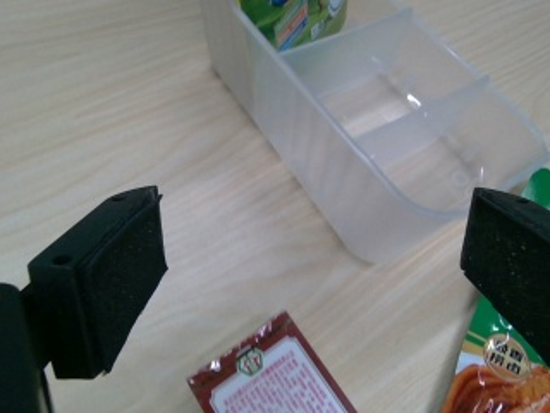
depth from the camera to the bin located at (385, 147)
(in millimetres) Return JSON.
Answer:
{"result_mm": 248}
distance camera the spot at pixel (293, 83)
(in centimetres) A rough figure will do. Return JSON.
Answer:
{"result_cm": 18}
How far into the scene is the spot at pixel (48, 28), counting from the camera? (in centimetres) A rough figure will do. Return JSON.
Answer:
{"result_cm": 31}
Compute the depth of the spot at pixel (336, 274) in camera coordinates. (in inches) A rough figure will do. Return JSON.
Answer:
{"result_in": 9}
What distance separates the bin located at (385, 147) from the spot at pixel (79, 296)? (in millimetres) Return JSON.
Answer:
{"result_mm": 219}
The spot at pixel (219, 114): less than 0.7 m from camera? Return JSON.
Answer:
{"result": true}
